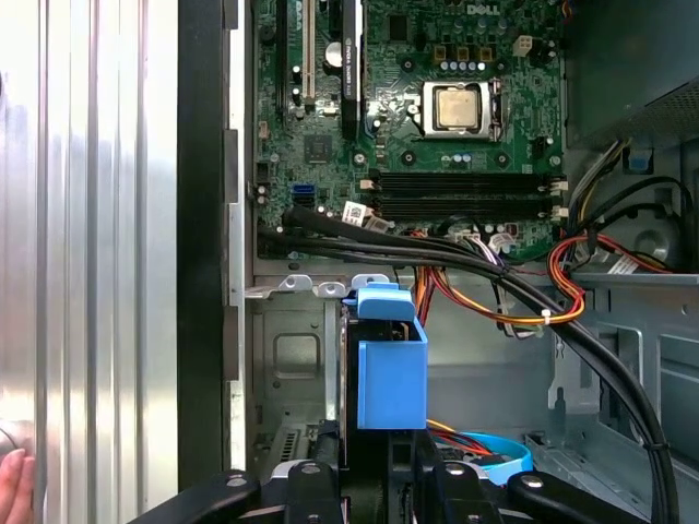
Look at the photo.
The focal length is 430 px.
Question: Need depth of the disk near (391, 370) from the camera.
Answer: 121 millimeters

Question: Let me know the depth of the point at (460, 209).
Answer: 335 millimeters

Question: Compared with the point at (433, 159), is the point at (636, 481) closer to the camera? Reply YES or NO.
Answer: YES

Question: How far from the camera would you say the point at (357, 450) is?
Answer: 128 millimeters

Question: Work out how far the point at (483, 354) is from the camera's viewpoint.
Answer: 359 millimeters

Question: Give me the depth of the point at (364, 444).
Answer: 128 millimeters

